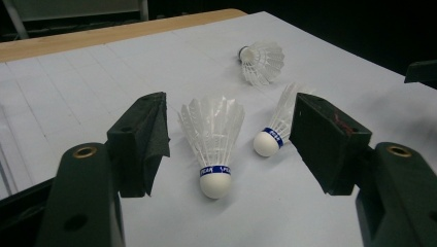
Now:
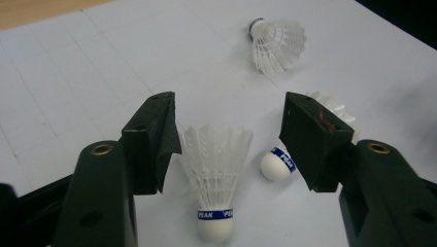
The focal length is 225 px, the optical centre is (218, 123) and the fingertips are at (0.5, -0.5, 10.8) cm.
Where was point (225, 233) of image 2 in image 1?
[224, 186]
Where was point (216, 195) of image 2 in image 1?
[215, 156]
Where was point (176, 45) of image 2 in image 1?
[179, 66]
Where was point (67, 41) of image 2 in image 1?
[92, 62]
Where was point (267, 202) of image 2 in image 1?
[262, 174]
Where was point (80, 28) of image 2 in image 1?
[102, 54]
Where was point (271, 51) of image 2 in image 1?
[257, 70]
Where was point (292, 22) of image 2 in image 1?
[271, 43]
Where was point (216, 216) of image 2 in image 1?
[216, 170]
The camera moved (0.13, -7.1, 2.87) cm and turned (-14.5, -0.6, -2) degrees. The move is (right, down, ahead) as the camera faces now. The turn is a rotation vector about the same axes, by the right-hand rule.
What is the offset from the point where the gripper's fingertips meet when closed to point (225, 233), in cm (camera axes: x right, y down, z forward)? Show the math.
In image 1: (224, 186)
Lens distortion: small
Without the rotation = (224, 186) rotated by (14.5, 0.6, 2) degrees = (225, 128)
Shift in y = 128 − 233 = -105 px
Pixels from centre = 128 − 123 = 5 px
Depth = (focal length × move down − pixels from centre × move ahead) / shift = (225 × (-7.1) − 5 × 2.87) / (-105) = (-1597.5 − 14.35) / (-105) = -1611.85 / (-105) = 15.4 cm
Right of the camera = (x − centre x) × depth / focal length = (225 − 218) × 15.4 / 225 = 0.5 cm
Down from the camera = (y − centre y) × depth / focal length = (233 − 123) × 15.4 / 225 = 7.5 cm
Offset = (right, down, depth) − fingertips = (0.5, 7.5, 15.4) − (0.5, -0.5, 10.8) = (0.0, 8.0, 4.6) cm
Would the fingertips close on that exact spot? no
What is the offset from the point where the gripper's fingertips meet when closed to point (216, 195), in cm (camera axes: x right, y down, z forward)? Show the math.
In image 1: (215, 156)
Lens distortion: small
Without the rotation = (215, 156) rotated by (14.5, 0.6, 2) degrees = (217, 99)
Shift in y = 99 − 195 = -96 px
Pixels from centre = 99 − 123 = -24 px
Depth = (focal length × move down − pixels from centre × move ahead) / shift = (225 × (-7.1) − (-24) × 2.87) / (-96) = (-1597.5 − (-68.88)) / (-96) = -1528.62 / (-96) = 15.9 cm
Right of the camera = (x − centre x) × depth / focal length = (216 − 218) × 15.9 / 225 = -0.1 cm
Down from the camera = (y − centre y) × depth / focal length = (195 − 123) × 15.9 / 225 = 5.1 cm
Offset = (right, down, depth) − fingertips = (-0.1, 5.1, 15.9) − (0.5, -0.5, 10.8) = (-0.6, 5.6, 5.1) cm
Would the fingertips close on that exact spot? no
